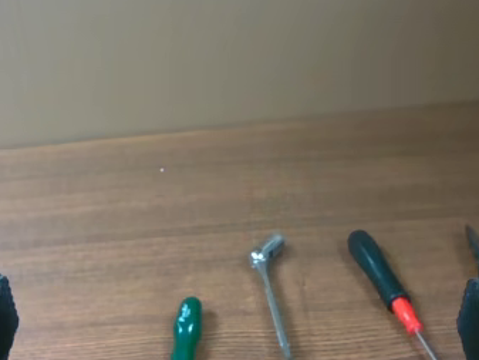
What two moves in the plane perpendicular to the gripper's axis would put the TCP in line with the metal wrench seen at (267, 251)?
right: 0.9 in, then down: 6.9 in
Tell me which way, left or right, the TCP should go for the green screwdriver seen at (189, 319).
left
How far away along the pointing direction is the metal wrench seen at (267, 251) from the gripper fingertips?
9.1 in
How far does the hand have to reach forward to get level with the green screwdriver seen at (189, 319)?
6.3 in
